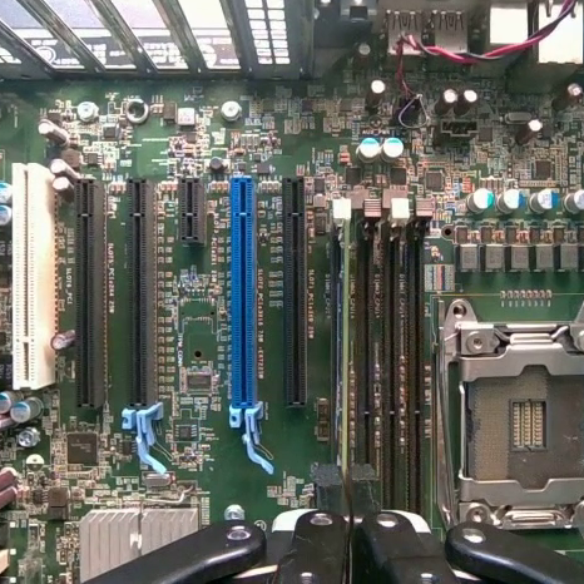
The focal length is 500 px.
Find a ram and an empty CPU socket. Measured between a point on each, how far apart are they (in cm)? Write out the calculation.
Ram: at (345, 346), depth ≈ 19.6 cm
Empty CPU socket: at (528, 415), depth ≈ 20.3 cm
Gap in the image plane ≈ 8.1 cm
Depth gap = 20.3 - 19.6 = 0.7 cm
Total distance = sqrt(gap in the image plane^2 + depth gap^2) = sqrt(8.1^2 + 0.7^2) = 8.1 cm
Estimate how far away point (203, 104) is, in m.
0.203
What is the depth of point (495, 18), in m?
0.177
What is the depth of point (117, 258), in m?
0.201
